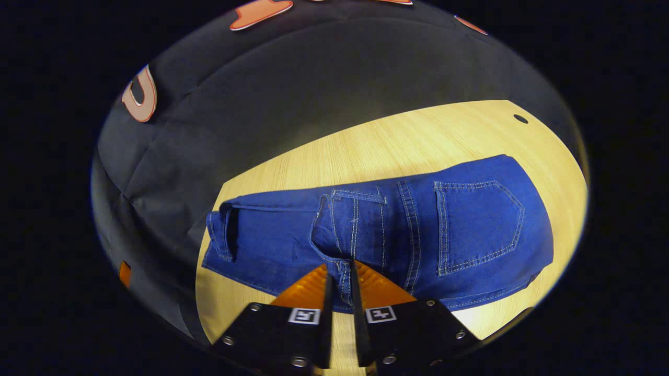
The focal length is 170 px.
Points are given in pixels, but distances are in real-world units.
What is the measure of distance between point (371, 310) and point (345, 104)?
1.325ft

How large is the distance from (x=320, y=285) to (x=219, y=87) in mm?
416

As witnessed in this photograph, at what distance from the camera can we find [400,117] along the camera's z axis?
367 mm

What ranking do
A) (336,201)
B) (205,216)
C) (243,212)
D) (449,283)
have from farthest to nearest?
(205,216), (243,212), (336,201), (449,283)

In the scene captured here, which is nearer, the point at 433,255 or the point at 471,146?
the point at 433,255

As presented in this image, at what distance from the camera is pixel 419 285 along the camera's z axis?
12.2cm

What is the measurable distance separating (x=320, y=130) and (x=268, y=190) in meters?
0.212

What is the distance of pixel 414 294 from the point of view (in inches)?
4.67

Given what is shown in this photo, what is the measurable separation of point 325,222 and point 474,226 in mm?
172

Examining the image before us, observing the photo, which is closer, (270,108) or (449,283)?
(449,283)

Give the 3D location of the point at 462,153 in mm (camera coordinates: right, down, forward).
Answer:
(236, -82, 236)

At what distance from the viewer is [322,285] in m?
0.103

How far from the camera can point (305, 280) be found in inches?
4.32

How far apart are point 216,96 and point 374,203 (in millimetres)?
396

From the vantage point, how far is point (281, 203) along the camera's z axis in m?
0.279

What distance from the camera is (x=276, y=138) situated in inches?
15.56

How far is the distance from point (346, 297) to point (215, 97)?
1.470 feet

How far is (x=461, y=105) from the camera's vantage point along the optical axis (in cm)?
31.6

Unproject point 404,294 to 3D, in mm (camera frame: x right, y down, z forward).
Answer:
(43, 73, 79)

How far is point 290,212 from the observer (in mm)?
267

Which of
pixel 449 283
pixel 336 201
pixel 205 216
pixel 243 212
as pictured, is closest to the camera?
pixel 449 283

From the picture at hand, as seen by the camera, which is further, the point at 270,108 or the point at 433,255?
the point at 270,108

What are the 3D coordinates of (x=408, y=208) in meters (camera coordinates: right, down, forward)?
(0.079, 0.020, 0.168)
